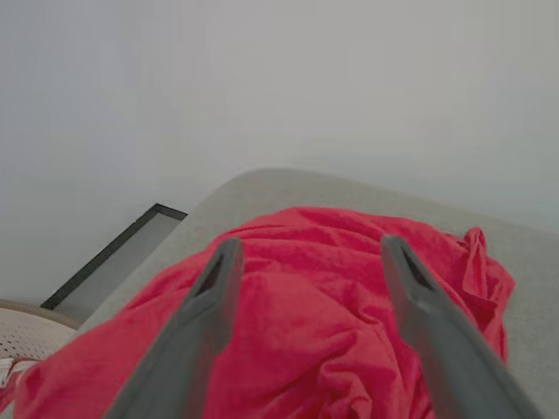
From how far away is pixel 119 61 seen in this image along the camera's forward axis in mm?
595

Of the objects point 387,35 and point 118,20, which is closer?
point 387,35

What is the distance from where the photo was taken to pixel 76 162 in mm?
605

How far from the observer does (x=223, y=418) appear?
19.9cm

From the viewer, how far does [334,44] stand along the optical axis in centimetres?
45.0

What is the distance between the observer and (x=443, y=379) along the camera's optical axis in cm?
6.4

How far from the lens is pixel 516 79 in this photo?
36.6 cm

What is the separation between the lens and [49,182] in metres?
0.580

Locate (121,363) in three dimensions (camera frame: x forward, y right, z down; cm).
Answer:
(20.7, -8.9, 8.8)

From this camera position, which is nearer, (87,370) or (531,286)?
(87,370)

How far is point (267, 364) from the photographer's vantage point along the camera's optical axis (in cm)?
21.4

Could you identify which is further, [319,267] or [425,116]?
[425,116]

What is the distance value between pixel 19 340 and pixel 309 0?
0.662 meters

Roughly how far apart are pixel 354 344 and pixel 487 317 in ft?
0.361

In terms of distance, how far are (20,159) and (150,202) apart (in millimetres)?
292

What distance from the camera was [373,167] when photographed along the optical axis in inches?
21.10

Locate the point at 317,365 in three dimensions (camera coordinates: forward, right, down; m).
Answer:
(0.206, 0.023, 0.092)

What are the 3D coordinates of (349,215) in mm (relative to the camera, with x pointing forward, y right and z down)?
(340, 70, 7)

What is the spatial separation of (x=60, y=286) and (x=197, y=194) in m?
0.309

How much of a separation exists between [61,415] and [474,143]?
486mm

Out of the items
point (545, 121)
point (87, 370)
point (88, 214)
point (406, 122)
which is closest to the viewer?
point (87, 370)

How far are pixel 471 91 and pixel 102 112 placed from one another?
572mm

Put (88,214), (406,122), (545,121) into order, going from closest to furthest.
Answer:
(545,121) → (406,122) → (88,214)
